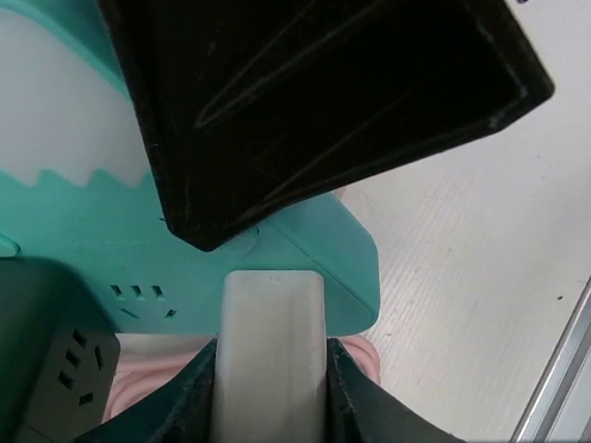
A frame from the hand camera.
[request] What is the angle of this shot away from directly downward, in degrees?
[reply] 13
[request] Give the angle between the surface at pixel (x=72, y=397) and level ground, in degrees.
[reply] 86
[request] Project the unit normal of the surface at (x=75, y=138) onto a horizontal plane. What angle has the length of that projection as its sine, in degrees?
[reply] 54
